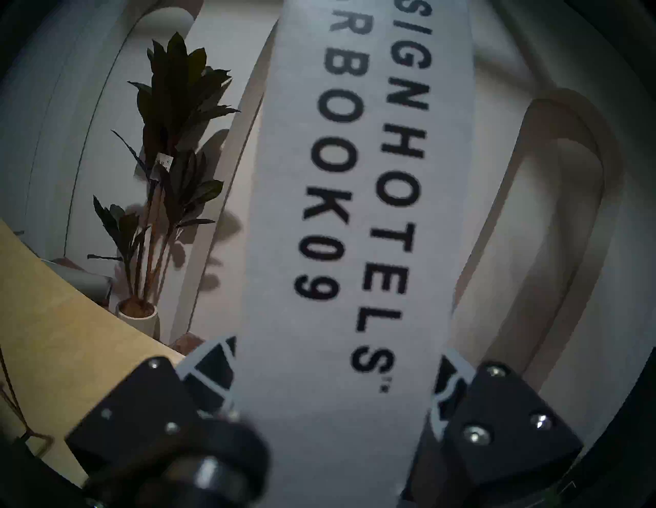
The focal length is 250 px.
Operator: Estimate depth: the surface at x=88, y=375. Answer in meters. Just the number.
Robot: 0.279
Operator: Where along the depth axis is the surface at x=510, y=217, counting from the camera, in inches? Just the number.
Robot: 49.1
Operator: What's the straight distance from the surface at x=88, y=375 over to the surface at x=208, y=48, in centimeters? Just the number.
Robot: 151.5
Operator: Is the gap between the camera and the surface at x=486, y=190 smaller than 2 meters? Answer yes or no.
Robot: Yes
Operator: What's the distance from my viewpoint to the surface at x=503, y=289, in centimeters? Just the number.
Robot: 130.4
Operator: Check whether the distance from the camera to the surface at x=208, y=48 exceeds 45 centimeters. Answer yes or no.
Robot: Yes
